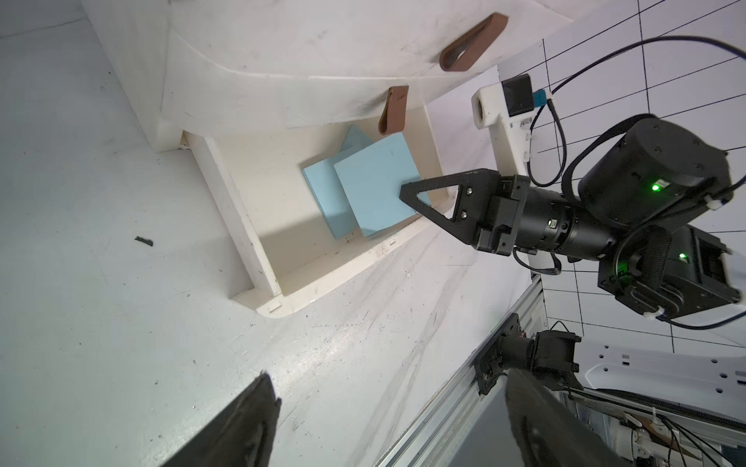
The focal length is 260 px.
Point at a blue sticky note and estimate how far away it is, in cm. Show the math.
Pixel: (374, 172)
Endpoints: (366, 147), (399, 221)
Apparent size = sqrt((399 - 366)^2 + (221 - 147)^2) = 81 px
Actual size ≈ 7.1 cm
Distance = focal length * actual size / apparent size = 260 * 7.1 / 81 = 22.8 cm
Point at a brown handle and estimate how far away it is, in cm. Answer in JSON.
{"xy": [459, 55], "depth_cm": 15.6}
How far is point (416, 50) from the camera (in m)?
0.145
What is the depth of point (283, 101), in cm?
14.5
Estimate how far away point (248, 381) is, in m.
0.234
